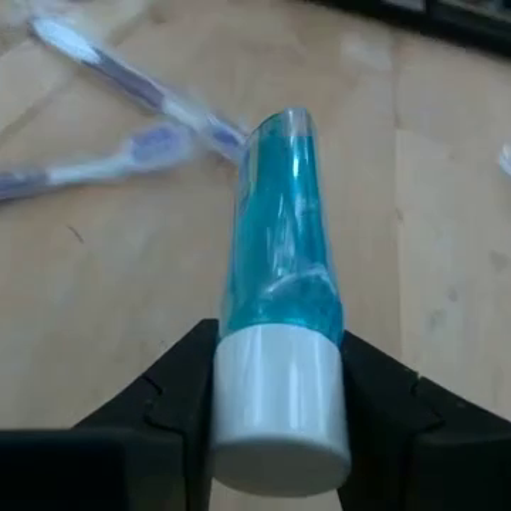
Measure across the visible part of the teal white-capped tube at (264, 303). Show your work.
True span ≈ 2.2 cm
Edges: (223, 306), (339, 300)
Apparent span = √((339 - 223)² + (306 - 300)²) = 116 px
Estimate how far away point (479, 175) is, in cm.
27.1
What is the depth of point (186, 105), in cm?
25.4
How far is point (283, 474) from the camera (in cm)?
7.1
